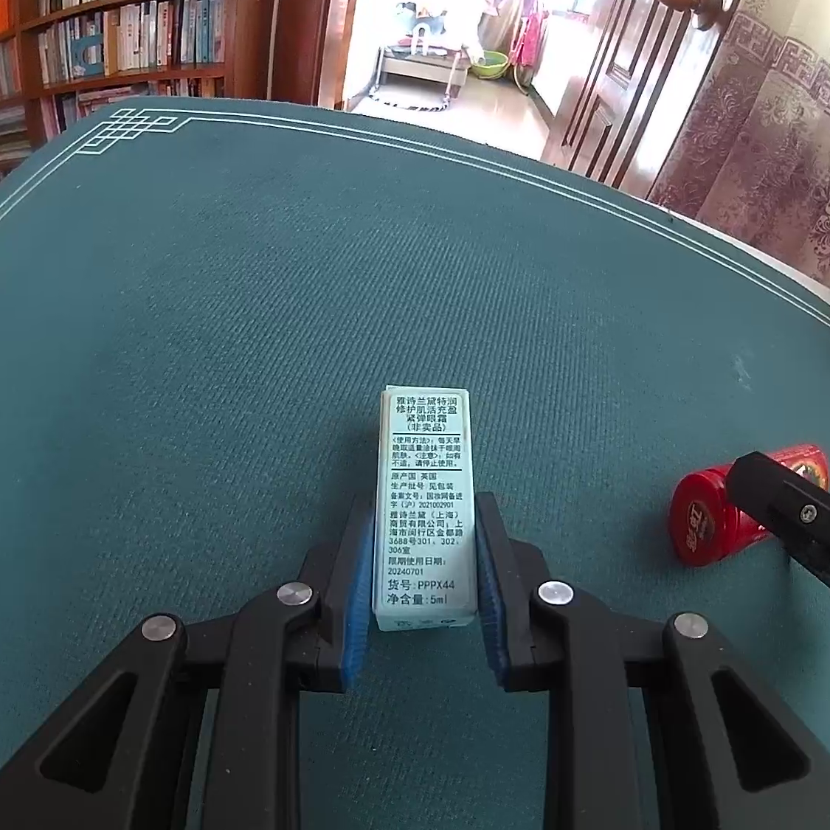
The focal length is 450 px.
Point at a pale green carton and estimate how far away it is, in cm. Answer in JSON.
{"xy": [425, 511], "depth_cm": 10.9}
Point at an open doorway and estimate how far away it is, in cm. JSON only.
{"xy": [449, 32], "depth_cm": 216.1}
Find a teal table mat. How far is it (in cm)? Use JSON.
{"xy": [206, 341], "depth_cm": 15.4}
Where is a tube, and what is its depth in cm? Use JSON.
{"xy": [707, 511], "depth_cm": 12.6}
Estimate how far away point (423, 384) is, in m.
0.16
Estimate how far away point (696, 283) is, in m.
0.24
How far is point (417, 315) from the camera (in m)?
0.18
